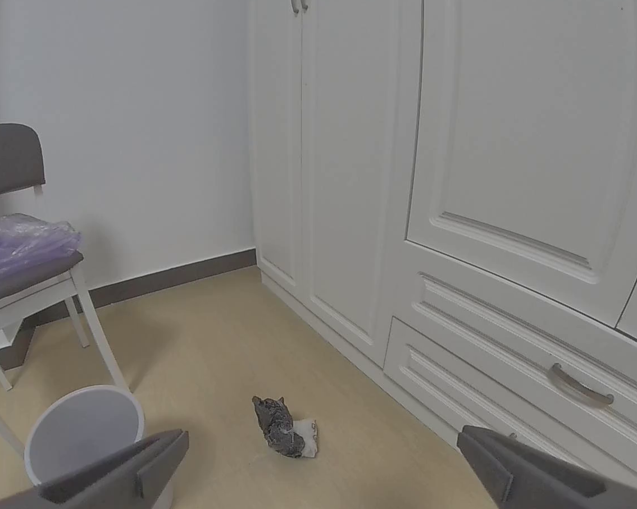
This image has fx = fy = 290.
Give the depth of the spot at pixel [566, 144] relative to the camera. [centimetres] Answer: 30.2
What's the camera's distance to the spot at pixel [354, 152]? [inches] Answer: 25.5
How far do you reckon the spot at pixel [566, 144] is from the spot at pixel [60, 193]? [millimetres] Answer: 1460
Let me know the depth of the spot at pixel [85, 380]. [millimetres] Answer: 708
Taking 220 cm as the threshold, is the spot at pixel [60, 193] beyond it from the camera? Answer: No
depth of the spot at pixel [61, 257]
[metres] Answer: 0.503
